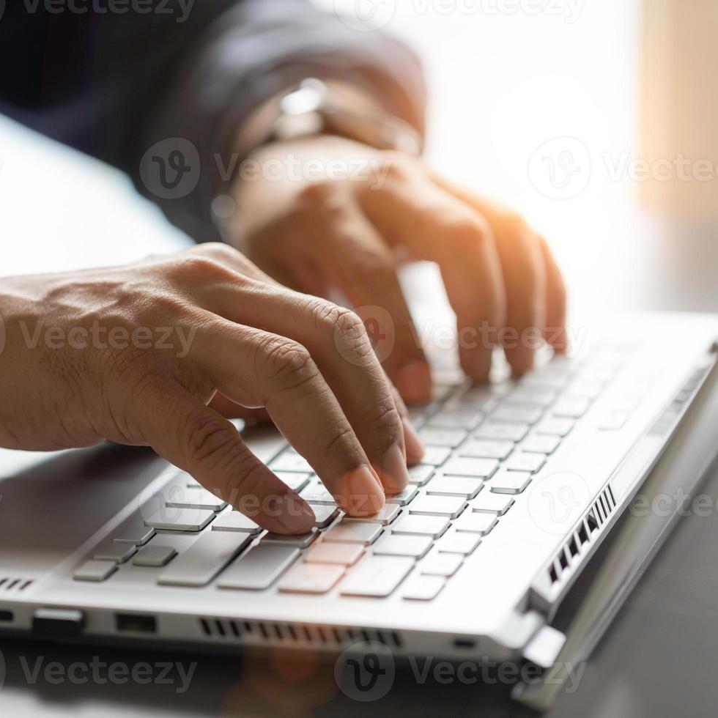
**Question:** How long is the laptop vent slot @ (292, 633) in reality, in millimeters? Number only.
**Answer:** 56

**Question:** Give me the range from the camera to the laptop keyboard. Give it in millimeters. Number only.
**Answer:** 481

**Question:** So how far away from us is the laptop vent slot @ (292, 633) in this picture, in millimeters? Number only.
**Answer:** 428

